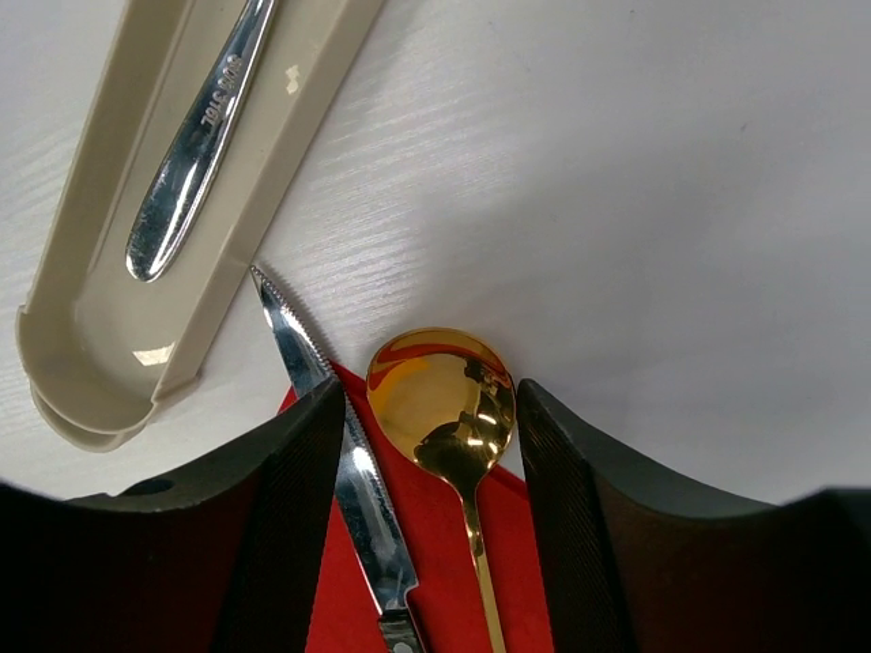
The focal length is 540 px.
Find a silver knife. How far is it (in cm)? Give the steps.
Pixel: (170, 207)
Edge pixels: (179, 127), (225, 148)
Size in the image = √((225 − 179)² + (148 − 127)²) = 51 px
Physical size ≈ 1.4 cm
Depth = focal length × physical size ÷ size in the image = 540 × 1.4 ÷ 51 = 14.8 cm
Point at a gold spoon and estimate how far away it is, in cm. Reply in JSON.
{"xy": [440, 388], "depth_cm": 13.8}
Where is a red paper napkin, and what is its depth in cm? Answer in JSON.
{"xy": [445, 601], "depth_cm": 17.2}
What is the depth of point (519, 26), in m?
0.124
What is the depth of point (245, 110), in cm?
14.0
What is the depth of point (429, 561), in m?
0.169
